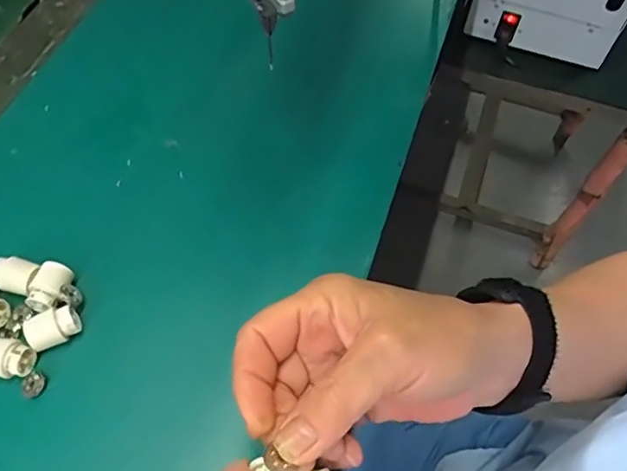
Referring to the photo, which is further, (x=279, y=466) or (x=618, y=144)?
(x=618, y=144)

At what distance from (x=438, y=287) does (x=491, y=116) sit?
0.446m

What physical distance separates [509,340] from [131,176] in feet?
0.909

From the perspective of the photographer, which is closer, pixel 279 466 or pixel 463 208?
pixel 279 466

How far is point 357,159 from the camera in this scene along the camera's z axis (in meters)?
0.422

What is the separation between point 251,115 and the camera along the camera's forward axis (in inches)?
16.92

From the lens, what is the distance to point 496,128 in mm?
1357

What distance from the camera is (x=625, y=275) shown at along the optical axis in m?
0.339

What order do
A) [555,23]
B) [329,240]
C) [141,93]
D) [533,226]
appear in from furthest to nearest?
1. [533,226]
2. [555,23]
3. [141,93]
4. [329,240]

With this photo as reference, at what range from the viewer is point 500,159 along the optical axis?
1.386 m

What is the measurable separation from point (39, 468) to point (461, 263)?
105.7 cm

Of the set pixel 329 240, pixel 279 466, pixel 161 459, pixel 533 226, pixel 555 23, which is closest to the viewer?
pixel 279 466

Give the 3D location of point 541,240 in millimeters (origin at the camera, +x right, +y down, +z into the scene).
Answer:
(463, 10, 1134)

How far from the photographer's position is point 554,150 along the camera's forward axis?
1.323m

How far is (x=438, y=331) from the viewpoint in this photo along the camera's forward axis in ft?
0.771

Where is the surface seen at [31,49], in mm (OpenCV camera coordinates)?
(-237, -156, 462)

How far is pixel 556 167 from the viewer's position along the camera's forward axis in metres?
1.339

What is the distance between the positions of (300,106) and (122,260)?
183 millimetres

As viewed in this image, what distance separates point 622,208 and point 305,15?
120.8 cm

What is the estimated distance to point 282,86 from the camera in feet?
1.477

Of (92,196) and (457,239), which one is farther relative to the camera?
(457,239)

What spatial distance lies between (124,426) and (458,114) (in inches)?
49.69

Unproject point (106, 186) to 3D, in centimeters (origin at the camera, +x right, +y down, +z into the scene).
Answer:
(-14.7, -3.5, 39.2)
